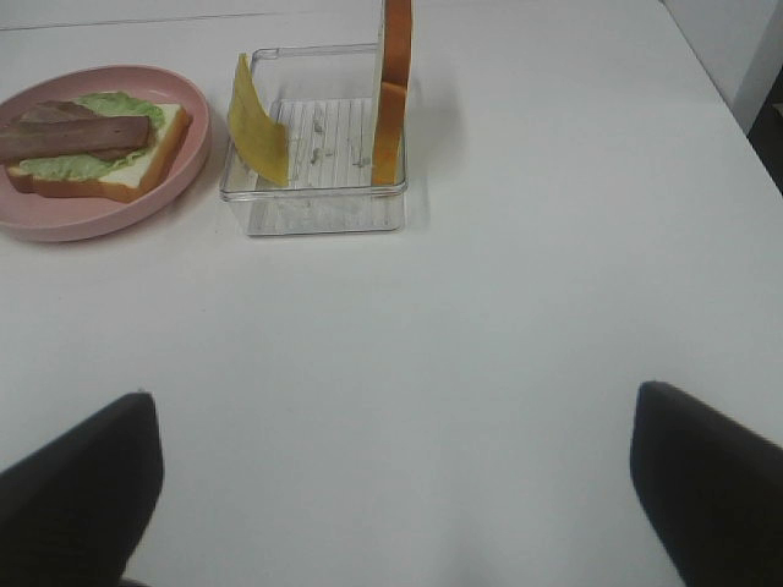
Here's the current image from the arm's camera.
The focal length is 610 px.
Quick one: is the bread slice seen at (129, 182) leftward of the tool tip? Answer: Yes
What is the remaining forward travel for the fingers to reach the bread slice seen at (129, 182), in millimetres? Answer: 375 millimeters
